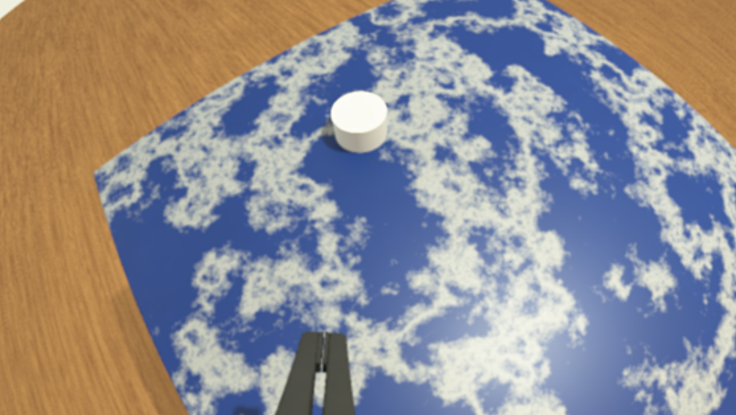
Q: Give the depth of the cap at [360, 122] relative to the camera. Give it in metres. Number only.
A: 0.356
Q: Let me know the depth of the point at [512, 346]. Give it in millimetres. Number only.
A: 281
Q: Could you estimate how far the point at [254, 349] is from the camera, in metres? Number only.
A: 0.291
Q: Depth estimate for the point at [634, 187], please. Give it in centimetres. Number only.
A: 34.2
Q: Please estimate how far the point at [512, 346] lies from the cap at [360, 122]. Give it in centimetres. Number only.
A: 23.3
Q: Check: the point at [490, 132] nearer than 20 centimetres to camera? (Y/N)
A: N
